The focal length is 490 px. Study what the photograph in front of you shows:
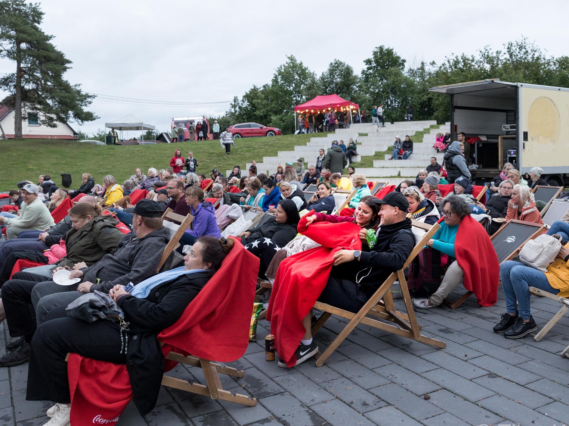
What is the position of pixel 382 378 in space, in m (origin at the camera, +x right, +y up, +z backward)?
(0.67, -1.14, -3.38)

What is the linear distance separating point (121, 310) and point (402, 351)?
217 centimetres

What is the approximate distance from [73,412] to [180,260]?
1233 millimetres

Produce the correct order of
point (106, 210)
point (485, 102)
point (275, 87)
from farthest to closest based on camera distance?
point (275, 87) > point (485, 102) > point (106, 210)

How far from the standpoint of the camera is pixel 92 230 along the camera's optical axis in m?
4.25

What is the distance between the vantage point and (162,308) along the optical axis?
286 cm

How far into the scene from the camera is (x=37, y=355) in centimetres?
284

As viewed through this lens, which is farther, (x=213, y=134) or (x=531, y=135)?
(x=213, y=134)

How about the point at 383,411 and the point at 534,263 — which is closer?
the point at 383,411

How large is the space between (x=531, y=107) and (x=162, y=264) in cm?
987

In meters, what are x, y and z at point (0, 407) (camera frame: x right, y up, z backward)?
(-1.76, -1.21, -3.17)

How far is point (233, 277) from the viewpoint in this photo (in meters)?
2.97

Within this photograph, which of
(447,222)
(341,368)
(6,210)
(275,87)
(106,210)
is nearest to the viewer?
(341,368)

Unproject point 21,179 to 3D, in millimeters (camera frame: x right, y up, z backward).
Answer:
(-11661, 1503, -22348)

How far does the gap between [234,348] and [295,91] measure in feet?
160

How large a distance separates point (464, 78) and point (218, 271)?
33117 millimetres

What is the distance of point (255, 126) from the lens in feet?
120

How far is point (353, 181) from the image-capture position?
27.9 ft

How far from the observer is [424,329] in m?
4.37

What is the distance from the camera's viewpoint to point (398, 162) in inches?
788

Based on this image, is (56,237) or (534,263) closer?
(534,263)

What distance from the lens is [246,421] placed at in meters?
2.90

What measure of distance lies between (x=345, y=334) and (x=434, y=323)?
1.28 m
